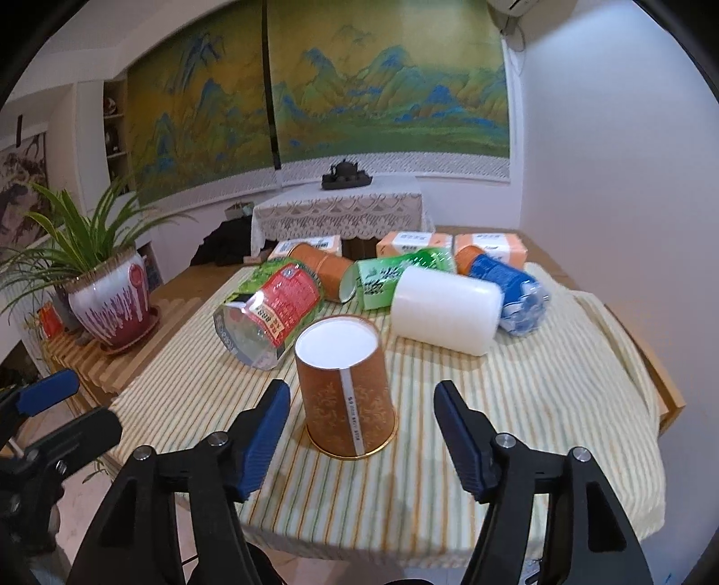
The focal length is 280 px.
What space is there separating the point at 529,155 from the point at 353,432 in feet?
5.933

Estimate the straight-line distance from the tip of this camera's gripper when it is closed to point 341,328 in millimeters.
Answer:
57

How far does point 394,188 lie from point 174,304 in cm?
94.5

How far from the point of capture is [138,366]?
311 mm

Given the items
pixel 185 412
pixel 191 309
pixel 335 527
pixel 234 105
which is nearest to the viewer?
pixel 335 527

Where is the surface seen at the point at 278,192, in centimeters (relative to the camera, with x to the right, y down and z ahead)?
(-55.2, -79.7, 168.3)

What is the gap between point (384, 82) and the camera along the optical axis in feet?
4.023

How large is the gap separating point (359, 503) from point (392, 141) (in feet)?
5.732

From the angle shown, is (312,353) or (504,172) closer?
(312,353)

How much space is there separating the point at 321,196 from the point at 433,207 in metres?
0.864

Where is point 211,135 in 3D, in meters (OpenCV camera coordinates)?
(-1.061, -1.248, 1.459)

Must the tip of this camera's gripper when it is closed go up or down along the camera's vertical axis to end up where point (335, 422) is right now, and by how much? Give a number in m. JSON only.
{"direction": "down", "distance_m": 0.033}

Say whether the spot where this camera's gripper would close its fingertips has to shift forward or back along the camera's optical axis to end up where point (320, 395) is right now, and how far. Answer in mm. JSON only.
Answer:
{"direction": "forward", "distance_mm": 26}

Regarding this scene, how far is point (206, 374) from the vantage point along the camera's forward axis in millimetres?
263

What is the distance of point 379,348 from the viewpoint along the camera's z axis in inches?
6.45

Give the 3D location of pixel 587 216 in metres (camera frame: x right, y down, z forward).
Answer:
(0.956, -0.399, 0.827)

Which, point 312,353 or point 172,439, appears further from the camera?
point 172,439

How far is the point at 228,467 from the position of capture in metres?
0.066

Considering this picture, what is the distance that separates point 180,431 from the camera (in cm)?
19.8

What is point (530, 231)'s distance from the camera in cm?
143.8

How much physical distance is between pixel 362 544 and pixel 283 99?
197.6 cm

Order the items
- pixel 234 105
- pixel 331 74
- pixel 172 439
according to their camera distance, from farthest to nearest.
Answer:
1. pixel 234 105
2. pixel 331 74
3. pixel 172 439

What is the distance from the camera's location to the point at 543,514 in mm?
117

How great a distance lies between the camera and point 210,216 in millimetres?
1814

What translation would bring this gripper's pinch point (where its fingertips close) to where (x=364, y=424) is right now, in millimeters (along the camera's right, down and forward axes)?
(1, 35, 37)

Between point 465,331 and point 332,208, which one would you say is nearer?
point 465,331

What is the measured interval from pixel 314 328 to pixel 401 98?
1705mm
